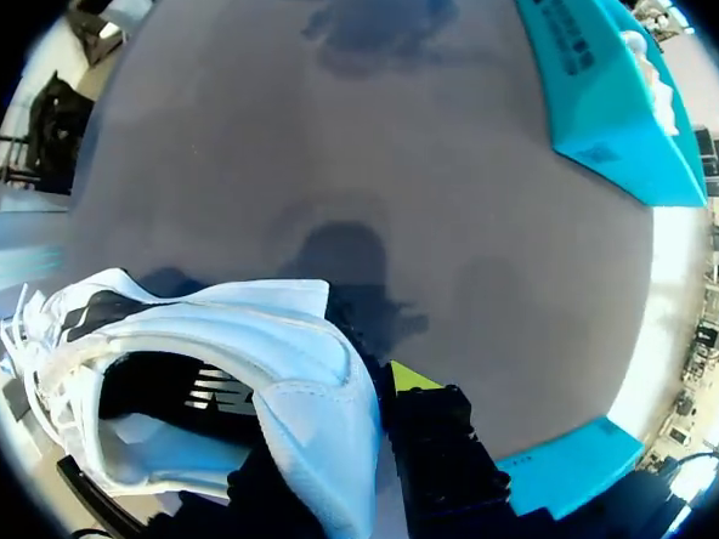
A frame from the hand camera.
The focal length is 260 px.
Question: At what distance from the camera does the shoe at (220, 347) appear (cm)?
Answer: 6.5 cm

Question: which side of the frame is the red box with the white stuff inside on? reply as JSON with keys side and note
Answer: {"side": "right", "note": "the box with the white stuff inside is blue/teal, not red"}

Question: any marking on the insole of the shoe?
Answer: Yes, there's a light striped logo on the dark insole.

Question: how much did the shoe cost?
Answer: can't tell from the photo

